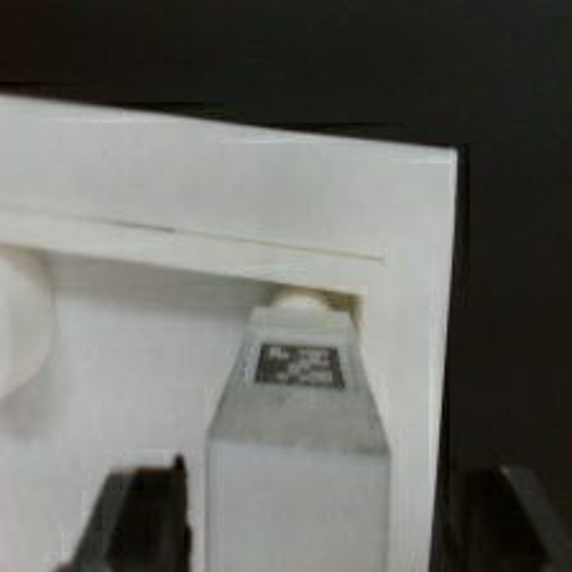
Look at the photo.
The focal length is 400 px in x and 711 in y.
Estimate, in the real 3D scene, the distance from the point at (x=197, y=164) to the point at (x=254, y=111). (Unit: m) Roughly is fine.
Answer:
That's roughly 0.03 m.
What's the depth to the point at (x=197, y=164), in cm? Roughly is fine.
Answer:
13 cm from the camera.
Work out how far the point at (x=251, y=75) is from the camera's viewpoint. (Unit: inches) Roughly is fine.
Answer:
6 in.
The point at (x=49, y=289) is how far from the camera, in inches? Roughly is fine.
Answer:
About 6 in.
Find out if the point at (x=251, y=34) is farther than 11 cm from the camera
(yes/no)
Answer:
yes
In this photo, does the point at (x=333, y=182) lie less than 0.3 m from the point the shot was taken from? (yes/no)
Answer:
yes
